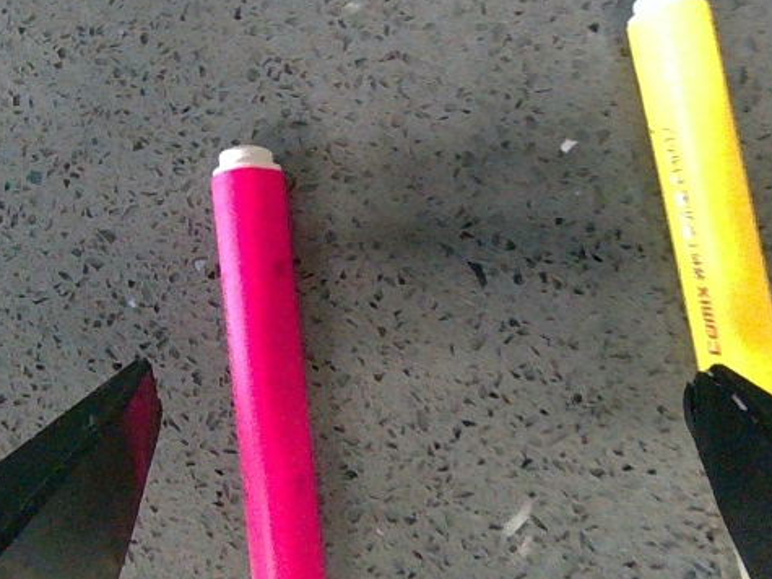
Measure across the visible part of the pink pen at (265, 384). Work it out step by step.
True span ≈ 1.5 cm
Edges: (233, 388), (305, 380)
Span in the image = √((305 − 233)² + (388 − 380)²) = 72 px
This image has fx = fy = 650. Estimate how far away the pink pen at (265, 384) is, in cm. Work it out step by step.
Depth = focal length × true span ÷ span in the image = 650 × 1.5 ÷ 72 = 13.5 cm
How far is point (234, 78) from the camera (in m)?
0.15
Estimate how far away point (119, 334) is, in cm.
14.9
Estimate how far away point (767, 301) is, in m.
0.12
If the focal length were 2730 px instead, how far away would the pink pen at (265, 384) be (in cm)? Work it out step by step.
Depth = focal length × true span ÷ span in the image = 2730 × 1.5 ÷ 72 = 56.9 cm
